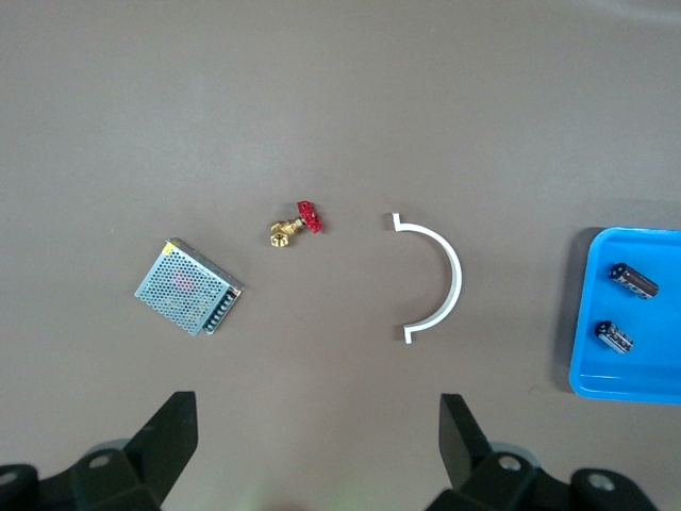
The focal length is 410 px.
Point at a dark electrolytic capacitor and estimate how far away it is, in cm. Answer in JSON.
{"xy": [623, 274], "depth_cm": 60.2}
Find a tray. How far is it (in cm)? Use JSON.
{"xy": [644, 375], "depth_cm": 65.1}
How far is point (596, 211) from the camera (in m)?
0.615
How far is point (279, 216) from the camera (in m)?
0.624
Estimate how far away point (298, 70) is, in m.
0.592
